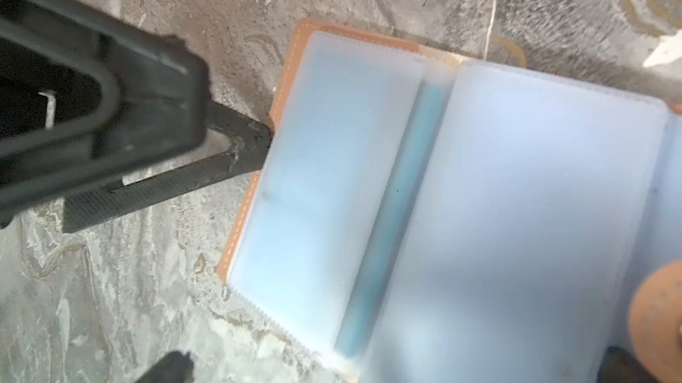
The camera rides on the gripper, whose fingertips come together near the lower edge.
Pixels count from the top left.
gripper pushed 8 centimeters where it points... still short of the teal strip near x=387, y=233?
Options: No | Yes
No
